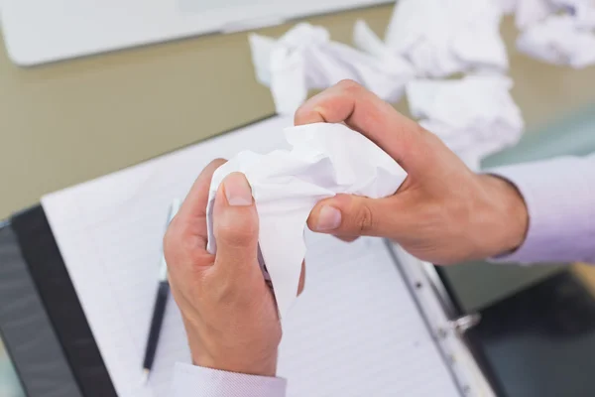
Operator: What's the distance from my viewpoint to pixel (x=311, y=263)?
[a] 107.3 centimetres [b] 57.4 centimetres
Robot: [b] 57.4 centimetres
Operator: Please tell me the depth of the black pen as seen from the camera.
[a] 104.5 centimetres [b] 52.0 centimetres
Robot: [b] 52.0 centimetres
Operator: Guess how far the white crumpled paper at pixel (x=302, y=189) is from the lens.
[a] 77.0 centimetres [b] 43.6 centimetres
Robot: [b] 43.6 centimetres
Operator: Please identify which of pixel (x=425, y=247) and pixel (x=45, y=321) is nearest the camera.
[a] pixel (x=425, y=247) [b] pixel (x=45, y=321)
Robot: [b] pixel (x=45, y=321)
